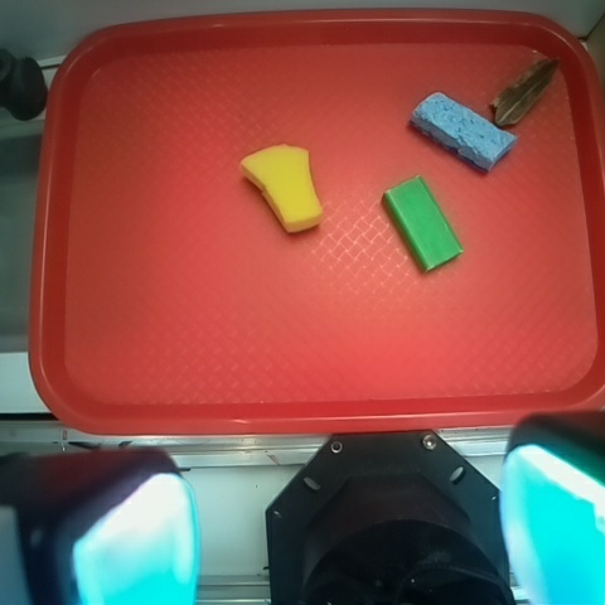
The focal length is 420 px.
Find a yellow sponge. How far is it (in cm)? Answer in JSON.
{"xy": [285, 185], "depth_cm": 28.9}
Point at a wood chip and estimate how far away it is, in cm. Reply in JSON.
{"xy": [524, 91], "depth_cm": 30.7}
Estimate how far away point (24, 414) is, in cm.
29.4
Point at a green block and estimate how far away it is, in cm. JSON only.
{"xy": [422, 223], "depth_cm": 29.2}
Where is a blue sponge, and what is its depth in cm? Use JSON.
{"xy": [463, 130], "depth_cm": 29.6}
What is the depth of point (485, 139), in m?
0.295
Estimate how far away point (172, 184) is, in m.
0.303
